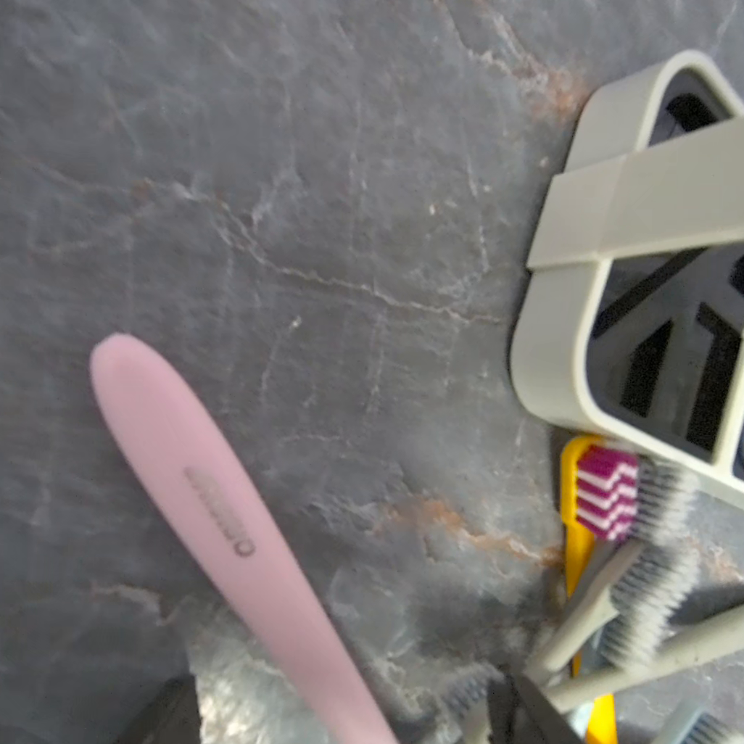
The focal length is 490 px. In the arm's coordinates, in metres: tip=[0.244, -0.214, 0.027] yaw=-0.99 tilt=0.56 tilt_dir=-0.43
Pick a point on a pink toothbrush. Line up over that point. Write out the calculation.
Pink toothbrush: at (220, 512)
Going straight down, the gripper lands at: (318, 681)
Offset right in the picture ≈ -0.018 m
Offset up in the picture ≈ 0.037 m
Picture right, in the arm's axes = (cos(yaw), sin(yaw)) = (cos(-0.99), sin(-0.99)) = (0.549, -0.836)
Picture up, in the arm's axes = (-sin(yaw), cos(yaw)) = (0.836, 0.549)
Move = offset right × picture right + offset up × picture up = -0.018 × (0.549, -0.836) + 0.037 × (0.836, 0.549) = (0.021, 0.035) m
Target = tip + move = (0.244, -0.214) + (0.021, 0.035) = (0.265, -0.179) m
Length of the move = √(0.021² + 0.035²) = 0.041 m
Lined up before the move (within 0.02 m)? 0.041 ≥ 0.02, so no
